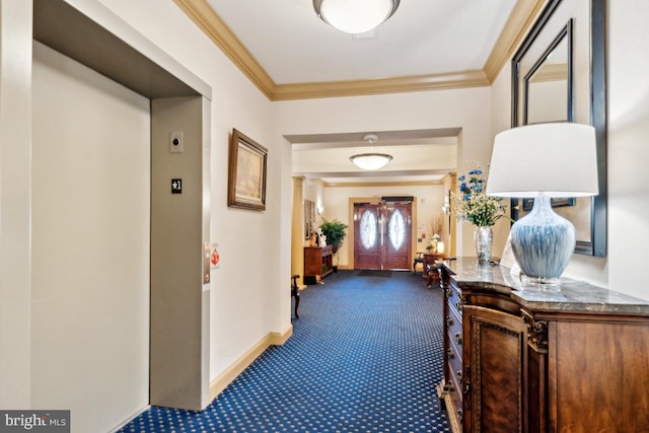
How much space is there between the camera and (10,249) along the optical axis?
1.16 m

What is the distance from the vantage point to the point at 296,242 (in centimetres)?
737

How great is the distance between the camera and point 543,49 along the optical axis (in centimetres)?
208

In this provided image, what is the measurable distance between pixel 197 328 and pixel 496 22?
3108 mm

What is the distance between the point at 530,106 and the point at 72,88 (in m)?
2.79

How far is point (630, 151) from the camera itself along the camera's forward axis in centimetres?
132

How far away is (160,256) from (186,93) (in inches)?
45.4

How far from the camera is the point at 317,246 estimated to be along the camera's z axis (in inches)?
318

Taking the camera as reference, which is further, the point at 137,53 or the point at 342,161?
the point at 342,161

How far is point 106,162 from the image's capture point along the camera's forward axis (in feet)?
6.76

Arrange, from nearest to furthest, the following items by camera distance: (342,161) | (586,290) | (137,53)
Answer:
(586,290), (137,53), (342,161)

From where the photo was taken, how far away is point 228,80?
281 centimetres

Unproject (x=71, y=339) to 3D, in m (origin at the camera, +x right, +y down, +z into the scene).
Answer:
(-1.39, 0.67, 1.85)

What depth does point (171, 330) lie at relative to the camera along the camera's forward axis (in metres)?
2.40

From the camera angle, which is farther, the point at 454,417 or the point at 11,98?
the point at 454,417

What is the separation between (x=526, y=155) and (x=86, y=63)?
2273 mm

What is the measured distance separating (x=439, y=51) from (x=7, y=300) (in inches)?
126

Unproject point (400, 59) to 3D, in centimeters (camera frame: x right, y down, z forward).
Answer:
(68, -142, 303)

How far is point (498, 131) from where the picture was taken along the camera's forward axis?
300 cm

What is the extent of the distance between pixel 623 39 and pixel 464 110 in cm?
197

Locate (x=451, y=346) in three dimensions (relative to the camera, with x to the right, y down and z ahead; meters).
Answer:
(0.82, 0.84, 2.17)

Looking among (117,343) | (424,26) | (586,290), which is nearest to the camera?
(586,290)
